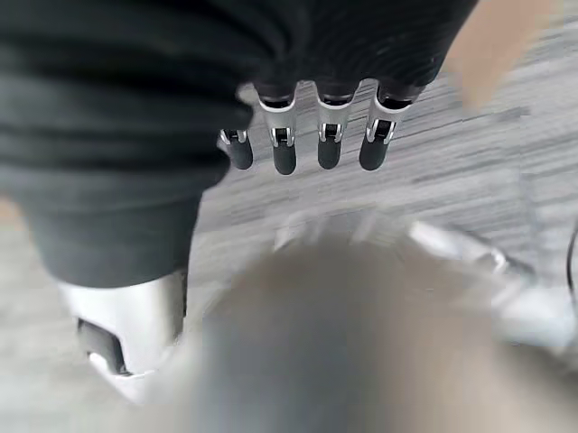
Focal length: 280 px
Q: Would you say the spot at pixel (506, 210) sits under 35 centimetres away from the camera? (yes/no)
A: No
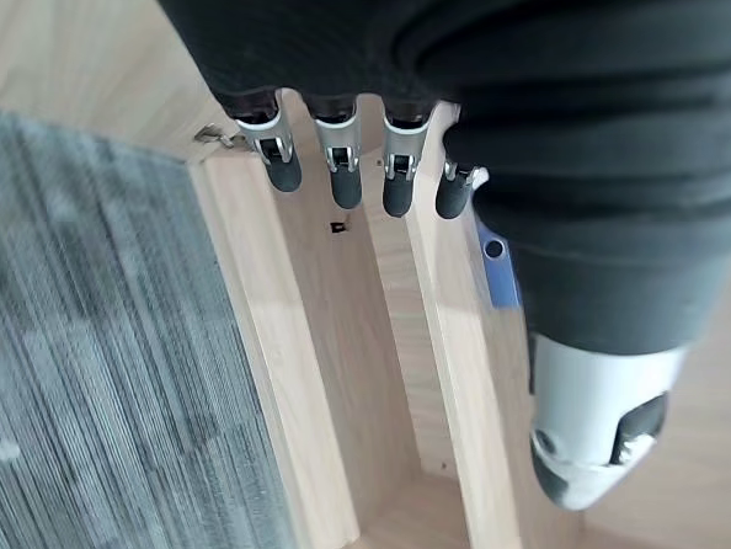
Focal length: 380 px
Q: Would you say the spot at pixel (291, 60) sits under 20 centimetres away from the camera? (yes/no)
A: Yes
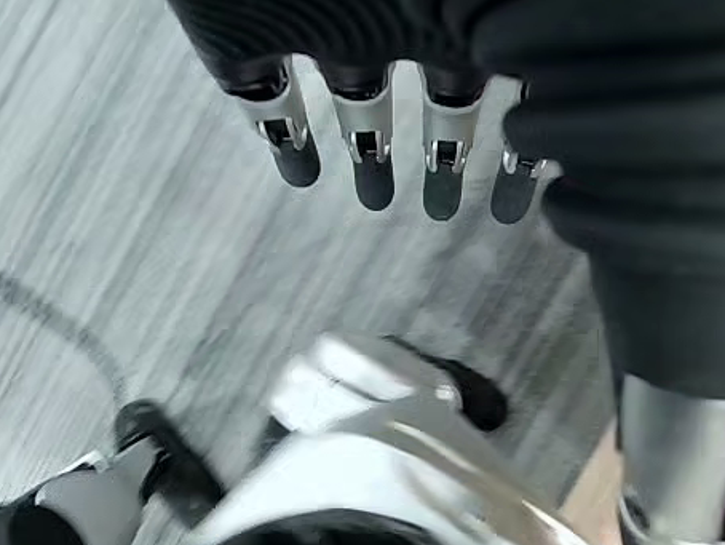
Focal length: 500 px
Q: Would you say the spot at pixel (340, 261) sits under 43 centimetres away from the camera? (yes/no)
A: No
